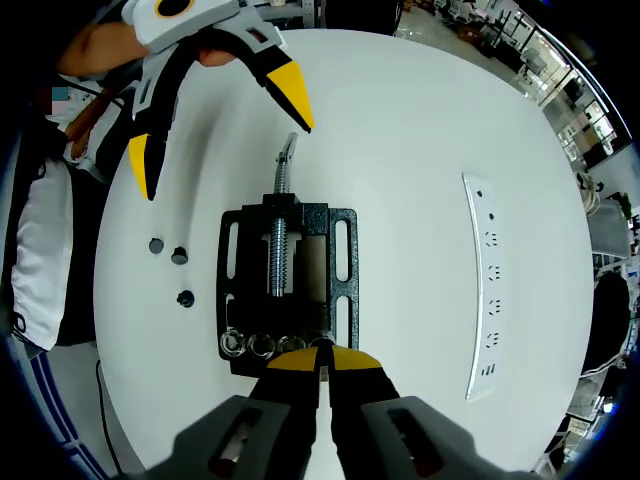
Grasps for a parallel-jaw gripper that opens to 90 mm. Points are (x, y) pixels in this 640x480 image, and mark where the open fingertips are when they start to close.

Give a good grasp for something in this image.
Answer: [[175, 280], [199, 318]]

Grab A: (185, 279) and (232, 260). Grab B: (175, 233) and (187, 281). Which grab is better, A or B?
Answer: B

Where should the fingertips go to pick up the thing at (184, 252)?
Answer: [[177, 273], [185, 237]]

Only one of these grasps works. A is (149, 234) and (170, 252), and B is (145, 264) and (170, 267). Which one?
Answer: A

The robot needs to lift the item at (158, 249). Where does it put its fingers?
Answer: [[143, 249], [176, 240]]

